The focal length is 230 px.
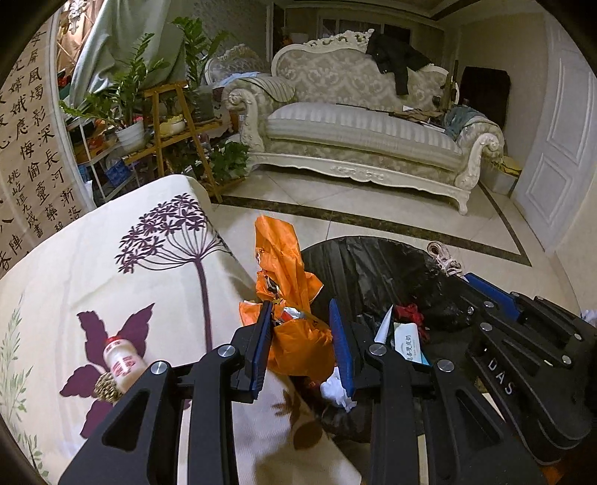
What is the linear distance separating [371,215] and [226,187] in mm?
883

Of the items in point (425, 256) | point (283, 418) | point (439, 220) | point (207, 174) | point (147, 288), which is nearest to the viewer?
point (283, 418)

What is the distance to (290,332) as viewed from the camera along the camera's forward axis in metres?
0.100

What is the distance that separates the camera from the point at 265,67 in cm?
291.5

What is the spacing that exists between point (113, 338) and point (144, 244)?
0.111 m

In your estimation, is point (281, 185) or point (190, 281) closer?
point (190, 281)

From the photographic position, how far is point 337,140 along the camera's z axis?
4.010 feet

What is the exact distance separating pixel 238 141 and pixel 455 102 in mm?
1703

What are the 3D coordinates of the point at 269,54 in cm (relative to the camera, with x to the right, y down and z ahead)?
(-60.6, -373.9, 314.0)

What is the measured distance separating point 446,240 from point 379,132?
0.734 meters

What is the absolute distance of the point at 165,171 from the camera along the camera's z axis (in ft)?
3.328

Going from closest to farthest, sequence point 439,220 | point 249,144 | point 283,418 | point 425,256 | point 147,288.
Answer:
1. point 283,418
2. point 147,288
3. point 425,256
4. point 439,220
5. point 249,144

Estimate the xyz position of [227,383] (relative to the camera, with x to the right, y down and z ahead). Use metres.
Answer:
(-0.024, 0.043, 0.063)

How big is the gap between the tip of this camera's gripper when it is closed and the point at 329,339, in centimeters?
3.0

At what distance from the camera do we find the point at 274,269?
117 mm

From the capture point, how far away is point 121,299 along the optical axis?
14.8cm

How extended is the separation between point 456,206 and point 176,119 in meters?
1.850

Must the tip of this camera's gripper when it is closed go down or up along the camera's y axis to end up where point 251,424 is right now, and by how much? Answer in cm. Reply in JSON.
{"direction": "down", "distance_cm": 6.1}

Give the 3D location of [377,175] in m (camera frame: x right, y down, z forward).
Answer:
(0.485, -0.477, 1.343)

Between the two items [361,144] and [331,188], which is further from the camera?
[331,188]

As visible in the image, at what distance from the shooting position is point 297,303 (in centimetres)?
11.3

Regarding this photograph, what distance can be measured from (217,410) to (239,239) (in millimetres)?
1097

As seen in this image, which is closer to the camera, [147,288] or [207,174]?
[147,288]

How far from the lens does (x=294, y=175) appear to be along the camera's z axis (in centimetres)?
154.7

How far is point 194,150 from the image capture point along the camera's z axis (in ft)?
3.593

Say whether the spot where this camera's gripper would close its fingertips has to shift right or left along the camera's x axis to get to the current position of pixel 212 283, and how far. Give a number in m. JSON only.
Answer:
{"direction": "left", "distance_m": 0.067}

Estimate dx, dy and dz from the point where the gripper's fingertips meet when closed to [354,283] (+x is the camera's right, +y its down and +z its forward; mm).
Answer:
(74, 11, 180)
